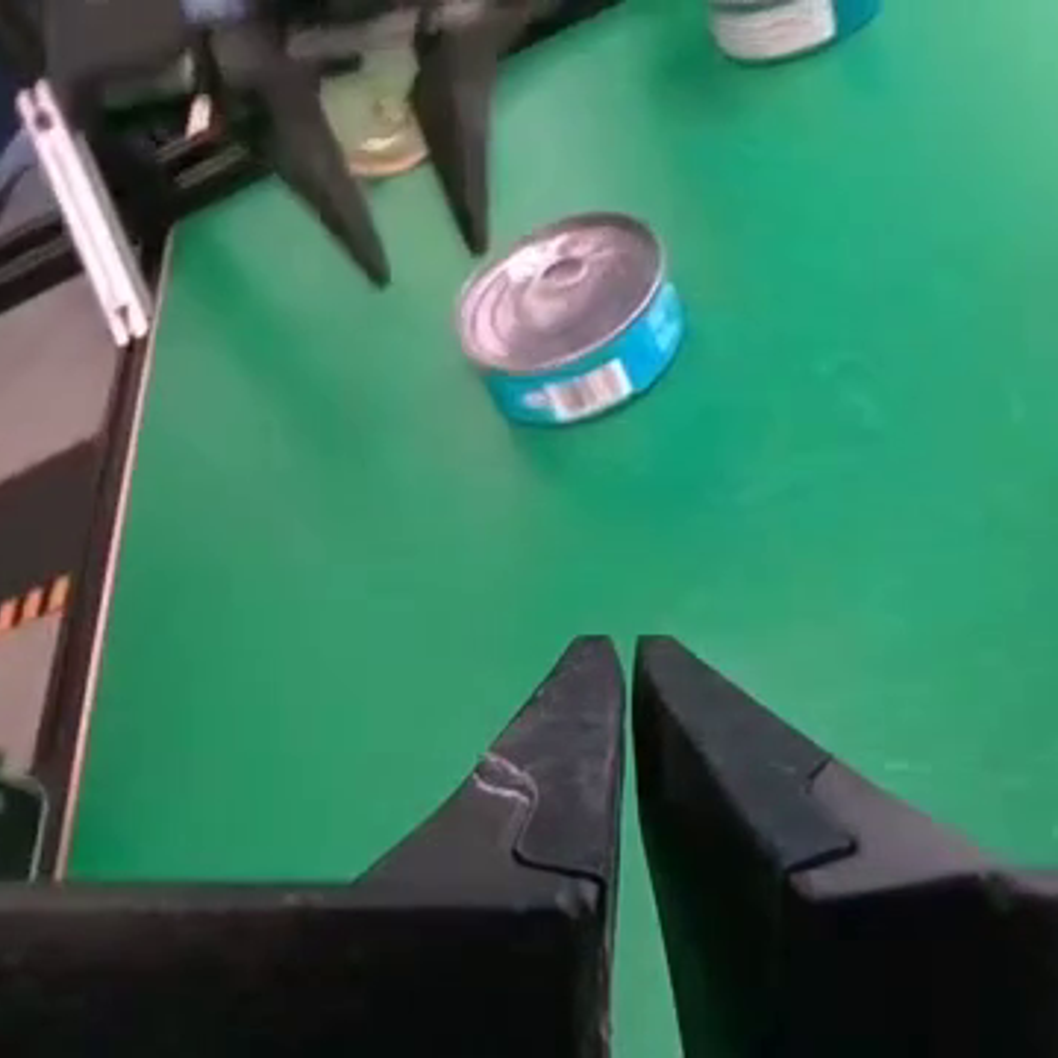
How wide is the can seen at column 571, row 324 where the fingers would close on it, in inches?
About 3.0 inches across.
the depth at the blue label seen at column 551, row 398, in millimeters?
The depth is 350 millimeters.
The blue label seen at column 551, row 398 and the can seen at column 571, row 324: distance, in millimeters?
I'd say 27 millimeters.
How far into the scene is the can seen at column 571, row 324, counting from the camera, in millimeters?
The can seen at column 571, row 324 sits about 347 millimeters away.
